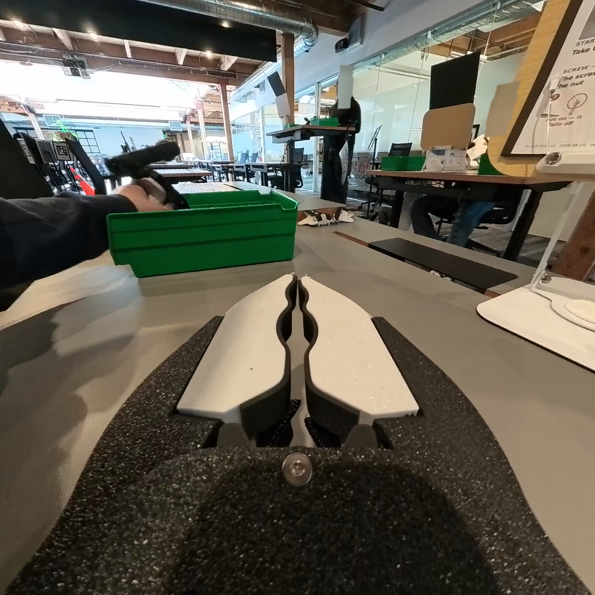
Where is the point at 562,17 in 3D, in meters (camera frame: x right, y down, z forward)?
(0.280, -0.296, 0.264)

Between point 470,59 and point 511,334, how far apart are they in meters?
1.909

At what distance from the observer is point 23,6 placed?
314.7 cm

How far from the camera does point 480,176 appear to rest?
1.406 meters

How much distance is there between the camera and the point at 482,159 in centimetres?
147.6

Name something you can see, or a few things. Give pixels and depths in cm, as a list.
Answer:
- black mat (444, 261): 46.6 cm
- grey table (402, 322): 29.3 cm

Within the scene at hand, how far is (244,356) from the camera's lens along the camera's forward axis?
78 millimetres

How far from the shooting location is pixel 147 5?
3516 millimetres

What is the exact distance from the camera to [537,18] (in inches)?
124.21

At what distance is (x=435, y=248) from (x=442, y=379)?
0.542 metres

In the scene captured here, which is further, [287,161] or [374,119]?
[374,119]

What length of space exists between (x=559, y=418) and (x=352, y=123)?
374.6cm

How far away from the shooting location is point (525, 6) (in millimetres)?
3001

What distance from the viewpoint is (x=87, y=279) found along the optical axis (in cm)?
40.0

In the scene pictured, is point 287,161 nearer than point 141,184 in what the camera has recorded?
No

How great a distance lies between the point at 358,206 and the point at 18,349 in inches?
193.86

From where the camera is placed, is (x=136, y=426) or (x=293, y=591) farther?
(x=136, y=426)

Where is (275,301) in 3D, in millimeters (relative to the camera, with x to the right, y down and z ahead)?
(-9, 2, 103)
